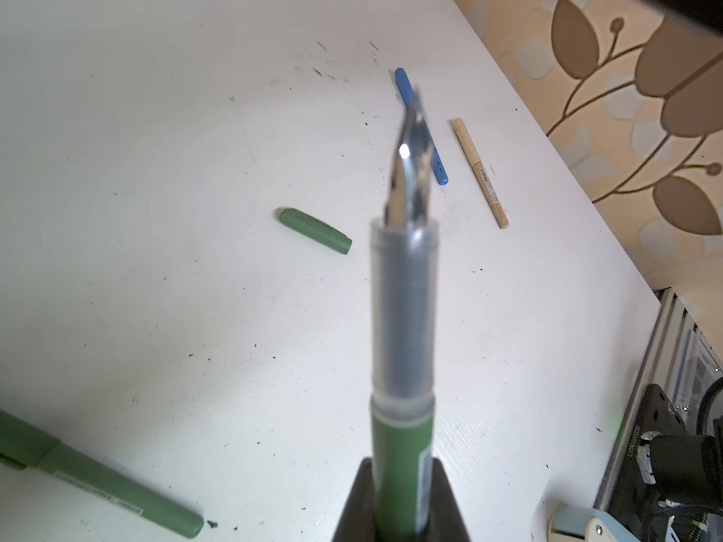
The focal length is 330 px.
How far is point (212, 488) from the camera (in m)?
0.189
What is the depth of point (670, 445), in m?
0.345
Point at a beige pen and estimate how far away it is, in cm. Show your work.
Position in the image: (466, 142)
Edge pixels: (455, 118), (505, 228)
Span in the image = sqrt((505 - 455)**2 + (228 - 118)**2) = 121 px
Real span ~ 14.1 cm
Depth = focal length * real span / span in the image = 330 * 14.1 / 121 = 38.5 cm
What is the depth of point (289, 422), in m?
0.218
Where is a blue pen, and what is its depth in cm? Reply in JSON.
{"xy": [404, 85], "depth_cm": 37.4}
